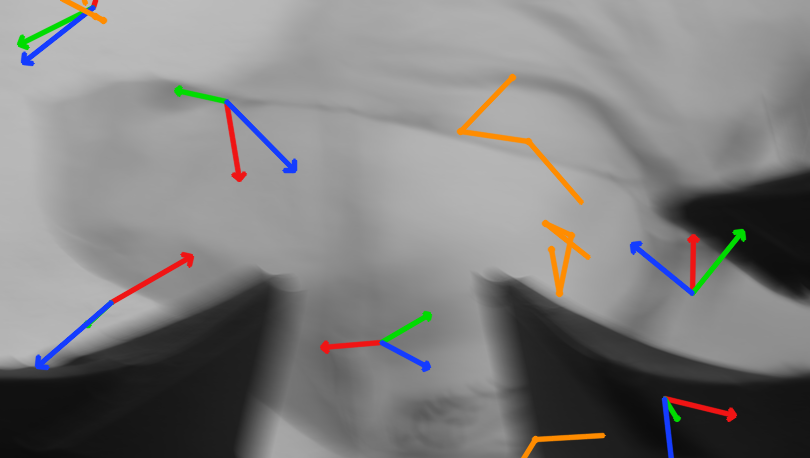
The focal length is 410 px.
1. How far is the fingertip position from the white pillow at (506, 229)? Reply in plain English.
That's about 9.4 cm.
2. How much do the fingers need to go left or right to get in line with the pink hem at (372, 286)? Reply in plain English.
My estimate is 1.1 cm to the left.
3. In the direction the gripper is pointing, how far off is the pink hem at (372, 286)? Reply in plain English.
About 3.0 cm along the axis.
